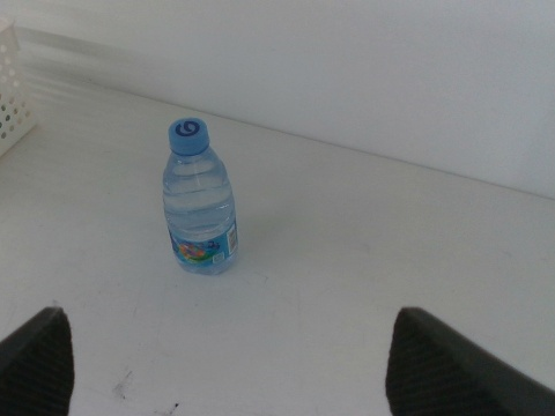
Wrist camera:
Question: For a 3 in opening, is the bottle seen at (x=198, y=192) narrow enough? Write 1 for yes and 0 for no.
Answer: 1

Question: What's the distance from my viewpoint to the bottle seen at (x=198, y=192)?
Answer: roughly 42.8 cm

